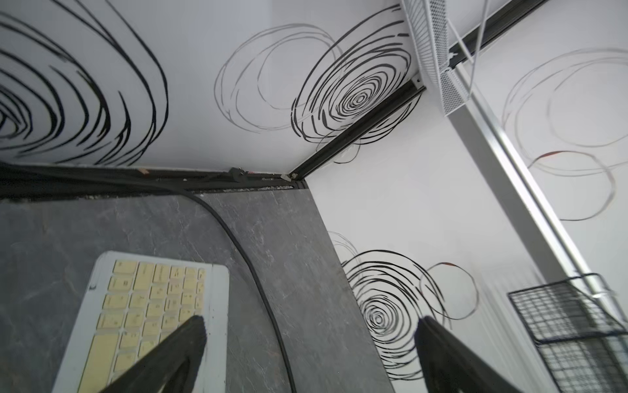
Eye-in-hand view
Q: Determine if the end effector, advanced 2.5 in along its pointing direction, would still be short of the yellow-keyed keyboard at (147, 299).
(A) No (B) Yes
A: B
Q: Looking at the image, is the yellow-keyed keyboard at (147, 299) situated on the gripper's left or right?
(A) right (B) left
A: B
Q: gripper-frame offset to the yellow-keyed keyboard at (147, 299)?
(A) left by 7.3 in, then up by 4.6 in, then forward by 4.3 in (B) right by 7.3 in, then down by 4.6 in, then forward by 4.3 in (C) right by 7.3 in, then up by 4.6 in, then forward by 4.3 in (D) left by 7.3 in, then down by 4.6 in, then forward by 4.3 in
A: D
